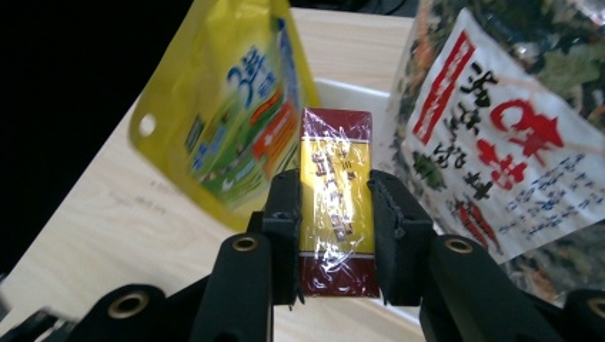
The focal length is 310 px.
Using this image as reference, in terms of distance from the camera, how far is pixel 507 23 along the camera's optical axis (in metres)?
0.12

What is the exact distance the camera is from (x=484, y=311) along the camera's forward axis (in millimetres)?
51

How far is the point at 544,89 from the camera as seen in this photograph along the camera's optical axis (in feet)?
0.37

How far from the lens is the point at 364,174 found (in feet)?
0.35

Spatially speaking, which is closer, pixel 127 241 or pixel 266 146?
pixel 266 146

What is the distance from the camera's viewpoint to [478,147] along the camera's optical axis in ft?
0.50

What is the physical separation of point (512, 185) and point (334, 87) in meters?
0.15

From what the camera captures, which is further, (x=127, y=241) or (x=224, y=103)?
(x=127, y=241)

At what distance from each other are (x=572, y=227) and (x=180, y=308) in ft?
0.48

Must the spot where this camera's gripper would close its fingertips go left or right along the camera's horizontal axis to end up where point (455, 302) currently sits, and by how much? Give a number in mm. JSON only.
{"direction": "right", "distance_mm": 20}

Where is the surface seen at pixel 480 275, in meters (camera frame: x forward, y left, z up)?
(0.060, -0.035, -0.021)

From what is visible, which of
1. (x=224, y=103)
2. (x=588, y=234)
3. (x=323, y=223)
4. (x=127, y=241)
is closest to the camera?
(x=323, y=223)

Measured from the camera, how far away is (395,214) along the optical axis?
0.259 ft

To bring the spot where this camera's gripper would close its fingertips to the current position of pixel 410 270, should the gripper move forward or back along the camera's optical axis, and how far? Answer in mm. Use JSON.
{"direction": "back", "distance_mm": 35}

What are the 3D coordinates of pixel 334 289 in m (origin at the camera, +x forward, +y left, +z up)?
(0.090, -0.009, -0.035)

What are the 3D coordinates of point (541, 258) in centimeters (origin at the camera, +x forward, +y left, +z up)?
(14.8, -11.5, -4.2)

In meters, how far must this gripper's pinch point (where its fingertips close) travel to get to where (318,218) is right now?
0.02

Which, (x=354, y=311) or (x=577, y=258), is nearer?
(x=577, y=258)

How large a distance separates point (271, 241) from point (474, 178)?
13.4 cm

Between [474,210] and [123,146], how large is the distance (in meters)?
0.42

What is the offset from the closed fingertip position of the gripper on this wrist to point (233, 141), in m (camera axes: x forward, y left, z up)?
(0.058, 0.047, 0.023)

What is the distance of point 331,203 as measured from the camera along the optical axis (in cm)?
10.2

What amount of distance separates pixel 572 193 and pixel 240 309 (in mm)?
131

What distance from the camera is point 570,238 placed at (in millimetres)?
128

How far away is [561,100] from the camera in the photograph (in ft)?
0.35

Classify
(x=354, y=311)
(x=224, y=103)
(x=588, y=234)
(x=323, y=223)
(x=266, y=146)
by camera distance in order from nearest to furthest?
(x=323, y=223) < (x=588, y=234) < (x=224, y=103) < (x=266, y=146) < (x=354, y=311)

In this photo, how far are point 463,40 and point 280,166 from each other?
129 millimetres
